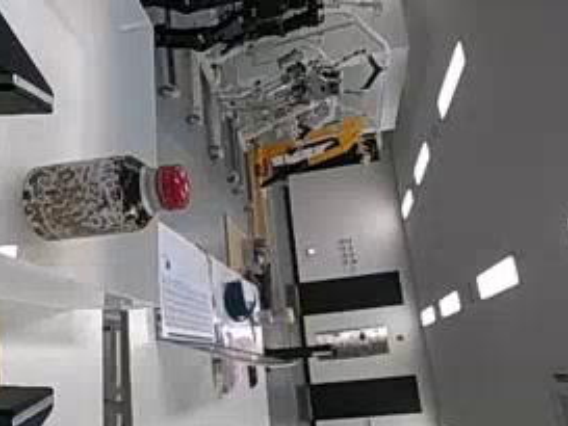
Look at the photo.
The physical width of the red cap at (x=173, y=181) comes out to 1.1 in.
